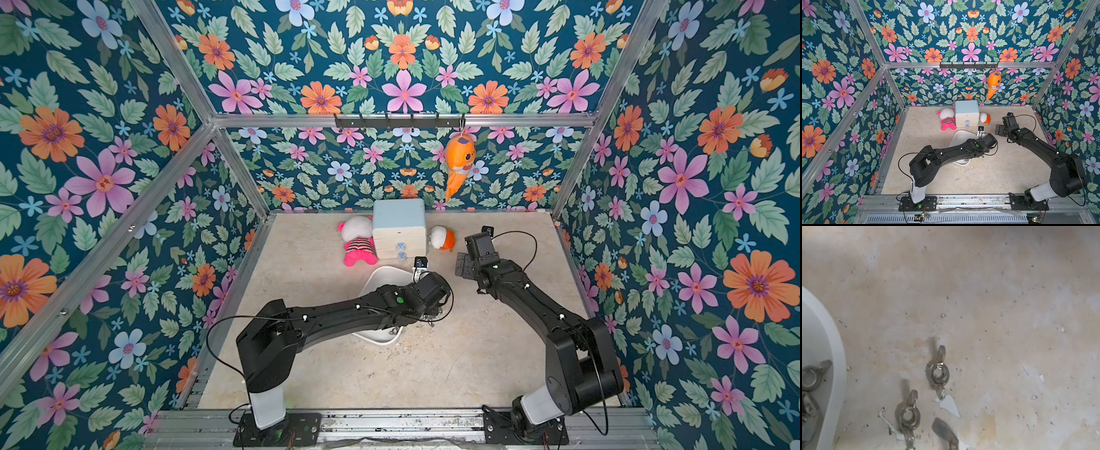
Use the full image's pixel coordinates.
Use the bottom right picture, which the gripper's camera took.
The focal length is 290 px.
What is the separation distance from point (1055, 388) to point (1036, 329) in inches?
1.76

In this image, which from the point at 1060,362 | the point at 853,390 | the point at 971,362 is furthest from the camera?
the point at 1060,362

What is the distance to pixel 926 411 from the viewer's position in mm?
202

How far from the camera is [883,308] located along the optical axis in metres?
0.210

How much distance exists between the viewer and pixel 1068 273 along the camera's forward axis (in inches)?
10.32

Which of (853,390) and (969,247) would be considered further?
(969,247)

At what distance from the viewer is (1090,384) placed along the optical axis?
242 mm

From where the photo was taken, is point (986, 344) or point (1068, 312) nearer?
point (986, 344)

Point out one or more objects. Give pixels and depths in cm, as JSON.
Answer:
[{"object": "table", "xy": [1089, 387], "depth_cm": 24.2}, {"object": "storage box", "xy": [834, 359], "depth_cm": 13.2}]

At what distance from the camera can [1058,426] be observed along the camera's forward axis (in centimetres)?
22.7

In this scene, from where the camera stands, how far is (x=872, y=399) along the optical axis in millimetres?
194

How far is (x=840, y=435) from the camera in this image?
18.3cm

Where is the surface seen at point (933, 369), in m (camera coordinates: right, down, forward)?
(-0.014, 0.021, 0.206)

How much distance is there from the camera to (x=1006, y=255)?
0.817 feet

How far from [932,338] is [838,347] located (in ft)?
0.298

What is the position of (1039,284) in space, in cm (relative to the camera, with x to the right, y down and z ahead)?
(7.2, -4.2, 25.1)

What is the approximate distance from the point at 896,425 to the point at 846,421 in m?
0.035
